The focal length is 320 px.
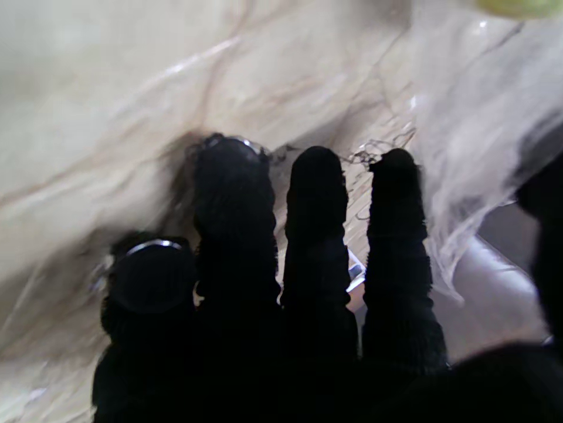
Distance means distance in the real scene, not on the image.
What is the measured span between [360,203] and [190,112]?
15.2 cm

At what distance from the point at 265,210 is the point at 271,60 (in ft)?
0.125

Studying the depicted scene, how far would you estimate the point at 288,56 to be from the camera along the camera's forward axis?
0.253ft

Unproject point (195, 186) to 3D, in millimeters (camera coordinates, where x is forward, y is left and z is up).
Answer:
(90, 24, 7)

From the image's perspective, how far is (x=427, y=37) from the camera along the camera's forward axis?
0.360ft

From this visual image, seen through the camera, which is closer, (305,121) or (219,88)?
(219,88)

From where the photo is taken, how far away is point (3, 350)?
3.63 inches

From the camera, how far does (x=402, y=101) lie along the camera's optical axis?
0.439ft

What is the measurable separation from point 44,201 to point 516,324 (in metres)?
0.518

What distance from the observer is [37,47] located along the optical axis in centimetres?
4.7

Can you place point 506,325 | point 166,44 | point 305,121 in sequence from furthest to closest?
point 506,325 > point 305,121 > point 166,44

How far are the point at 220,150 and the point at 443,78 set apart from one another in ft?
0.377

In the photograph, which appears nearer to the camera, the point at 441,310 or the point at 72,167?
the point at 72,167

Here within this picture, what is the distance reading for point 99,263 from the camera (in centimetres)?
9.0

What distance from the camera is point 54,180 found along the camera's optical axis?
64 mm

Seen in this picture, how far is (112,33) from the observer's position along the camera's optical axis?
5.1 cm

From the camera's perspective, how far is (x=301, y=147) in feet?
0.367

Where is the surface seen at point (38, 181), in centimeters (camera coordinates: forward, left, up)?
(6.2, 4.6, 0.6)

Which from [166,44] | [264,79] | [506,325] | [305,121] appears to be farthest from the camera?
[506,325]

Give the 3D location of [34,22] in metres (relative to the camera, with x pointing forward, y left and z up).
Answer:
(0.045, 0.034, 0.026)

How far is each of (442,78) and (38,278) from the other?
6.47 inches

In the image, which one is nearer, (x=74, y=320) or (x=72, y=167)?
(x=72, y=167)

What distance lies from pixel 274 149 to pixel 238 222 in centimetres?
3.0
